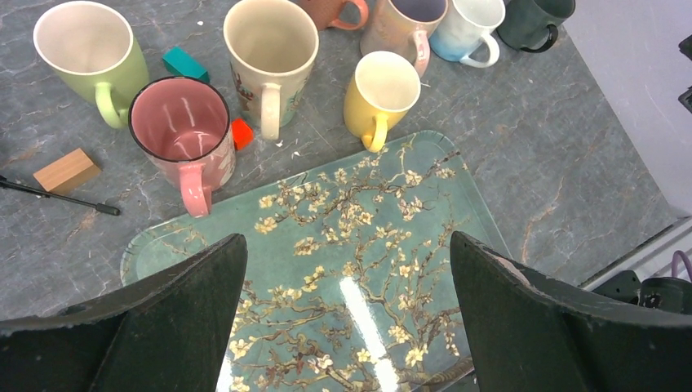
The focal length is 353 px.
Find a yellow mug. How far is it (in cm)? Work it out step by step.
Position in the image: (382, 85)
Endpoints: (350, 131), (405, 58)
Apparent size = sqrt((405 - 350)^2 + (131 - 58)^2) = 91 px
Actual size ≈ 11.3 cm
Distance from the camera = focal length * actual size / apparent size = 353 * 11.3 / 91 = 43.8 cm
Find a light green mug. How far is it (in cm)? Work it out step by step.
Position in the image: (85, 49)
Endpoints: (68, 86), (129, 25)
Apparent size = sqrt((129 - 68)^2 + (86 - 25)^2) = 86 px
Actual size ≈ 8.4 cm
Distance from the camera = focal length * actual size / apparent size = 353 * 8.4 / 86 = 34.5 cm
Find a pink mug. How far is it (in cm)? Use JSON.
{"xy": [184, 131], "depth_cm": 41.7}
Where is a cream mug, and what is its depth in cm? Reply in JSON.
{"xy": [270, 45], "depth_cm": 41.3}
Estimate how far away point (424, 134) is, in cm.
50.7
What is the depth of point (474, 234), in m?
0.496
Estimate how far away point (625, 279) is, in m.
0.536
